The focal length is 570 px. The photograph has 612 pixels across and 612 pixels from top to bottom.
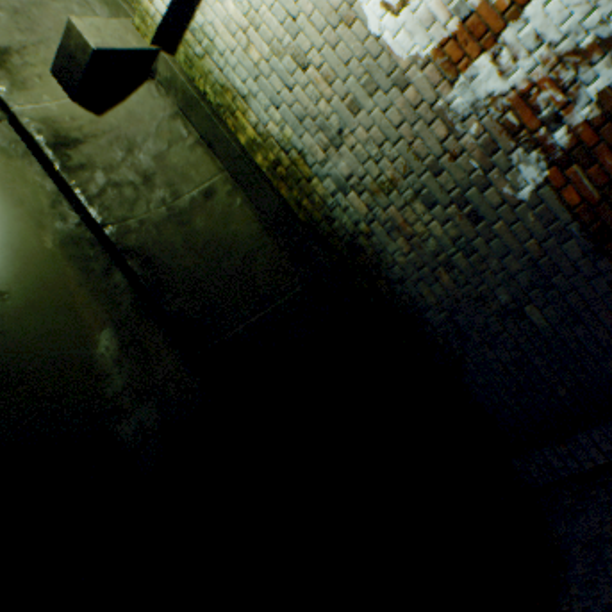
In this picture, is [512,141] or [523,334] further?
[523,334]

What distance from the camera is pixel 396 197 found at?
191 inches

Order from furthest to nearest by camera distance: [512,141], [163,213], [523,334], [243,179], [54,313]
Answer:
[243,179], [163,213], [523,334], [512,141], [54,313]

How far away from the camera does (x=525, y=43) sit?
4138mm

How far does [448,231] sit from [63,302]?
2976 mm

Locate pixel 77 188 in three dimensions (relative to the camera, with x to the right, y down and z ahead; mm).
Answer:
(-1880, -946, 4652)

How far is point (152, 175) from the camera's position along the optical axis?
5176mm

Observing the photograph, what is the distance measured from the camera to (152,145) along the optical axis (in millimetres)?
5304

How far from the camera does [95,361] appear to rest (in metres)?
3.95

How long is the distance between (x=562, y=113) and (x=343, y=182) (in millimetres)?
1616

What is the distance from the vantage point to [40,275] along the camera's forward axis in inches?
160

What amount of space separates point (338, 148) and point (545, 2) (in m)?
1.62

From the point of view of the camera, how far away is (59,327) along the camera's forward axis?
393cm

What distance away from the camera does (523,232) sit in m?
4.47

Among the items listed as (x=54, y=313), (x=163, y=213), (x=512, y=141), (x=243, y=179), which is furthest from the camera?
(x=243, y=179)

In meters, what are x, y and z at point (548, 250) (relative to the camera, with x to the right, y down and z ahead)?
(1.67, -0.35, 4.42)

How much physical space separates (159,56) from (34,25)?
114 cm

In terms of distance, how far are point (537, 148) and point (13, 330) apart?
3731mm

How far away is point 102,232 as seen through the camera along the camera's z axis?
458 cm

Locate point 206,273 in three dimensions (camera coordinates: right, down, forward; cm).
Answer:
(-89, -26, 496)

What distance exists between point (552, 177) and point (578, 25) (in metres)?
0.86

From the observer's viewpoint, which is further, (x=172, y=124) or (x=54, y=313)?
(x=172, y=124)

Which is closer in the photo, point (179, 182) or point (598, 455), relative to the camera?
point (598, 455)
